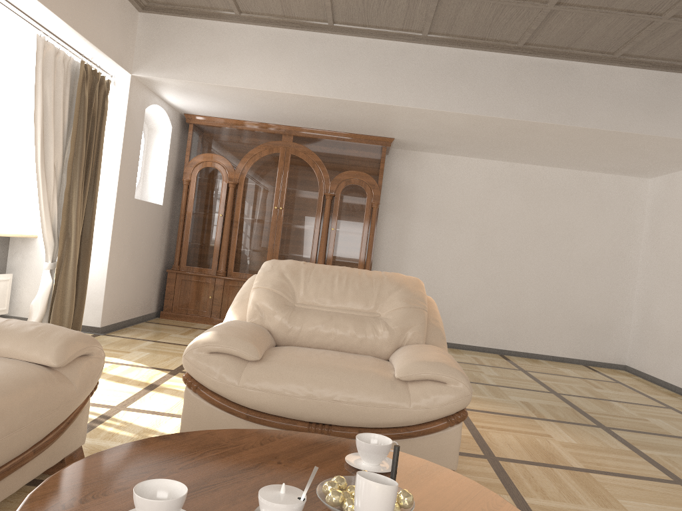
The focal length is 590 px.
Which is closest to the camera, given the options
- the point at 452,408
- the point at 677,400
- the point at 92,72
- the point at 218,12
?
the point at 452,408

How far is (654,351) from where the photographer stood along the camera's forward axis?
6.43 metres

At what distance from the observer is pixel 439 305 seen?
23.3 ft

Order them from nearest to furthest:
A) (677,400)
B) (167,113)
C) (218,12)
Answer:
(218,12), (677,400), (167,113)

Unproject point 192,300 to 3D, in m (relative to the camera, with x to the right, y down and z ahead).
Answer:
(-1.66, 0.50, 6.59)

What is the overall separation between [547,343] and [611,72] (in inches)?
130

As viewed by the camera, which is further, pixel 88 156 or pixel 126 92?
pixel 126 92

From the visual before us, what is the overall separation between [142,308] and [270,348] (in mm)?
3694

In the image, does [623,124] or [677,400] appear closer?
[623,124]

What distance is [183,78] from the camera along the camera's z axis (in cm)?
517

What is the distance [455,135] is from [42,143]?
377 centimetres

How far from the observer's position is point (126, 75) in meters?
5.19

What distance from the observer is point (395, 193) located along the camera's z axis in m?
7.11

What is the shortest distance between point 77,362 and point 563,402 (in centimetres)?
382

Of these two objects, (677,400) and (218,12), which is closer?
(218,12)

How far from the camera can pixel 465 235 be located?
7.09 m

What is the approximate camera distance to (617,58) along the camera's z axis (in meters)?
4.96

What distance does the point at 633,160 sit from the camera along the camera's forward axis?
6117 mm

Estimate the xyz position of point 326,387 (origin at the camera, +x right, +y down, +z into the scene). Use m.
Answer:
(-0.06, 0.58, 2.59)

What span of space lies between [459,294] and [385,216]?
1290mm

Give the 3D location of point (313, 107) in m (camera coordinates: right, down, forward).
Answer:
(-0.26, -1.39, 5.56)

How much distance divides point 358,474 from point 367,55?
4531 millimetres

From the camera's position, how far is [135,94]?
17.5 ft
